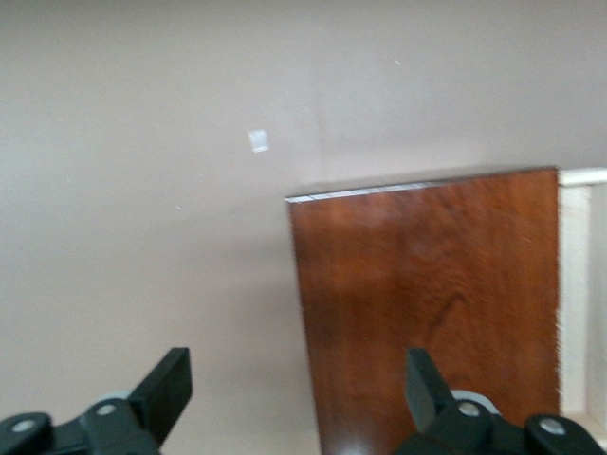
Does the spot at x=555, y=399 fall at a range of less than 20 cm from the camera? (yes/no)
No

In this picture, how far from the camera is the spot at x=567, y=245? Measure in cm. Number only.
44

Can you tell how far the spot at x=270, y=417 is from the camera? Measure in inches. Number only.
25

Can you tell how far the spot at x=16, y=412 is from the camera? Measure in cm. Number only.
67

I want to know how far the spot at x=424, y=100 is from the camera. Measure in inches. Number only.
21

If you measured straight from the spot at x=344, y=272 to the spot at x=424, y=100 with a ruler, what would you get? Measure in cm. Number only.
31

